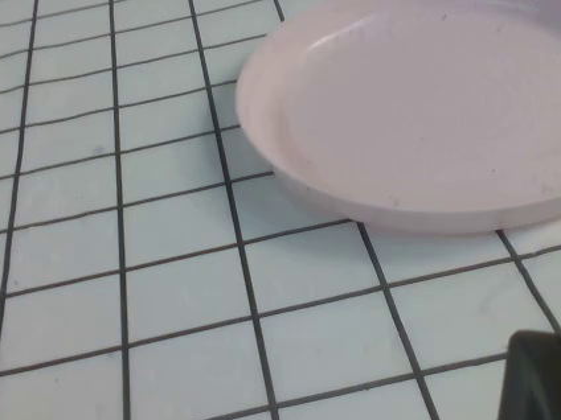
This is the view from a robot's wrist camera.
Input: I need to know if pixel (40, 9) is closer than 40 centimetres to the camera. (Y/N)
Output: N
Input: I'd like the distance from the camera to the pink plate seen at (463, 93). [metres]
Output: 0.375 metres
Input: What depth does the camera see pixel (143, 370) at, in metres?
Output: 0.291 metres
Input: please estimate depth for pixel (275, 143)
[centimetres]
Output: 36.6 centimetres
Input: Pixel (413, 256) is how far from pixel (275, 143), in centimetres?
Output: 9.3 centimetres
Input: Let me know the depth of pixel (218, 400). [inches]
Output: 10.8 inches
